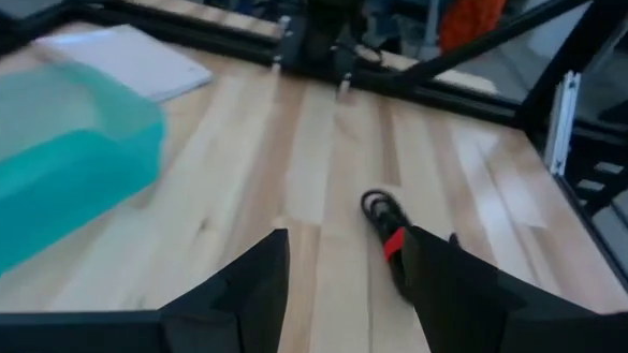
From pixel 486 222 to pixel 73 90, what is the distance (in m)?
0.44

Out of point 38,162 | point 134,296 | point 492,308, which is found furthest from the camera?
point 38,162

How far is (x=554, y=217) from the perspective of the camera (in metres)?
0.42

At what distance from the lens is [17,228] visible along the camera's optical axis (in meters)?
0.22

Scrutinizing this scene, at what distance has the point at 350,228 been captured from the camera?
0.33 meters

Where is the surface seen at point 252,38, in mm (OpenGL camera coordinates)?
(-99, 224, -566)

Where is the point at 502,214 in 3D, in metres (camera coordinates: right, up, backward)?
(0.219, -0.044, -0.400)

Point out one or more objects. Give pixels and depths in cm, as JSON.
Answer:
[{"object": "teal tray", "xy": [42, 158], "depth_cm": 30.7}, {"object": "white sheet", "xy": [128, 59], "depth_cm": 44.7}]

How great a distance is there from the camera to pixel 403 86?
0.55 meters

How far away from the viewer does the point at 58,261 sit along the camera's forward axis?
9.65 inches

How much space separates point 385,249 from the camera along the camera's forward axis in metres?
0.31

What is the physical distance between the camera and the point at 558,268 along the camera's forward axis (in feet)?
1.16

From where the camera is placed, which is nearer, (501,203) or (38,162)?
(38,162)

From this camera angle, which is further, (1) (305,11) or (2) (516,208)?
(1) (305,11)

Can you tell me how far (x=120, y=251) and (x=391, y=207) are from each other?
23.7 cm

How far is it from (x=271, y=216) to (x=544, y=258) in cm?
28.9

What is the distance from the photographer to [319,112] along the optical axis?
47.7 centimetres

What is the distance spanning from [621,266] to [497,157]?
0.19 meters
